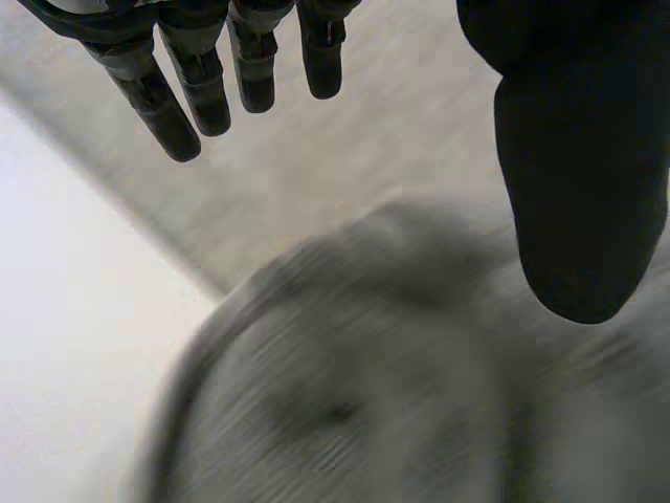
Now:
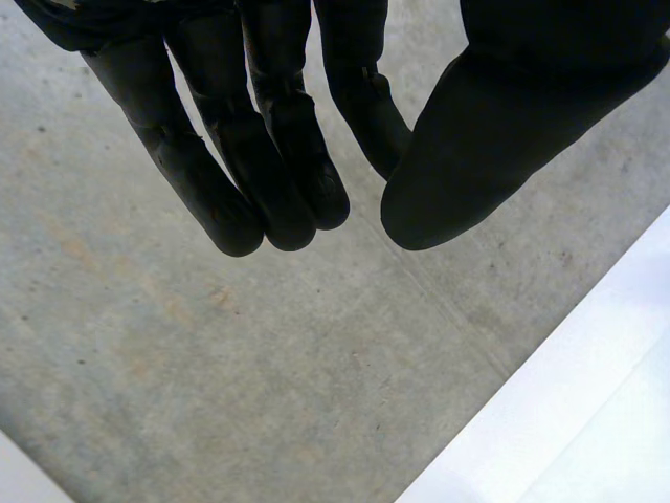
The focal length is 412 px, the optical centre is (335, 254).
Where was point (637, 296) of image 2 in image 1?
out of view
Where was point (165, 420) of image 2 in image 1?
[241, 148]
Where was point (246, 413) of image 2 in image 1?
[338, 141]
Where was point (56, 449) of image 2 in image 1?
[123, 178]
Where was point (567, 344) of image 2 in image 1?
out of view
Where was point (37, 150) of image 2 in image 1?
out of view
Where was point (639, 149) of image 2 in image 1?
out of view
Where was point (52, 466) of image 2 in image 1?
[123, 198]
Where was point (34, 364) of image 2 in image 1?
[82, 73]
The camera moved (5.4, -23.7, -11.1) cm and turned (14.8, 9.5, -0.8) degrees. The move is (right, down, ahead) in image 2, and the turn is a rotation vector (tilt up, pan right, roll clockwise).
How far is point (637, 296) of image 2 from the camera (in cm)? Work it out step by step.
Match in image 1: out of view, so can't triangulate
Depth ≈ 66.2 cm
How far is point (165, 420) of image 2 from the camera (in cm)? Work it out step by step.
Match in image 1: (241, 148)
Lens distortion: small
Without the rotation = (241, 148) rotated by (-14.8, -9.5, 0.8) degrees = (171, 252)
Disparity in y = 252 − 420 = -168 px
Pixels from centre = 252 − 254 = -2 px
Depth = (focal length × move down − pixels from centre × move ahead) / disparity = (412 × (-23.7) − (-2) × (-11.1)) / (-168) = (-9764.4 − 22.2) / (-168) = -9786.6 / (-168) = 58.3 cm
